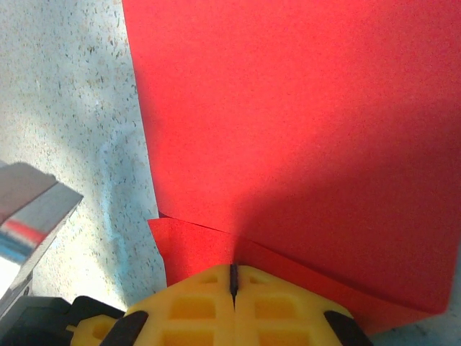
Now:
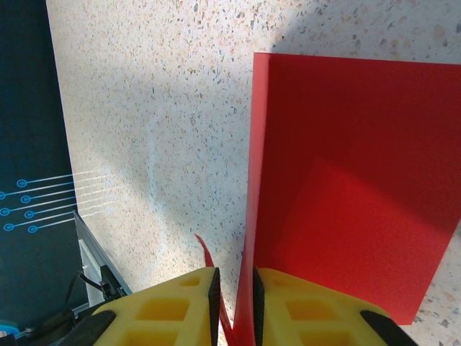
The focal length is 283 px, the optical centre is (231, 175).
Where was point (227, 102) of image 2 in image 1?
[128, 80]
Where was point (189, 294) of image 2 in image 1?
on the gripper
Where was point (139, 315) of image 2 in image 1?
on the gripper
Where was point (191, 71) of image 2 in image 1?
[91, 50]
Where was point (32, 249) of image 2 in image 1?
out of view
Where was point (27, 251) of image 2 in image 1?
out of view
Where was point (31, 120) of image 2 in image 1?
out of view
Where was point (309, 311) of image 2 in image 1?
on the gripper
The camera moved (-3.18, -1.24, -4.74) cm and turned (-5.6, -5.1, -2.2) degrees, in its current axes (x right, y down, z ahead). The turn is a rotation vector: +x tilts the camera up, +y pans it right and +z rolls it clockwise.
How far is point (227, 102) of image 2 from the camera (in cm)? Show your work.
In image 1: (128, 80)
Lens distortion: small
With the camera's turn undone = (128, 80) rotated by (5.6, 5.1, 2.2) degrees = (157, 48)
Disparity in x = 157 − 227 = -70 px
Pixels from centre = 157 − 231 = -74 px
Depth = (focal length × move right − pixels from centre × move ahead) ÷ disparity = (283 × (-3.18) − (-74) × (-4.74)) ÷ (-70) = (-899.94 − 350.76) ÷ (-70) = -1250.7 ÷ (-70) = 17.9 cm
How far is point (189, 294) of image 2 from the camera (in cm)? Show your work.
In image 1: it moves with the camera, so can't triangulate
Depth by eye ≈ 7.0 cm
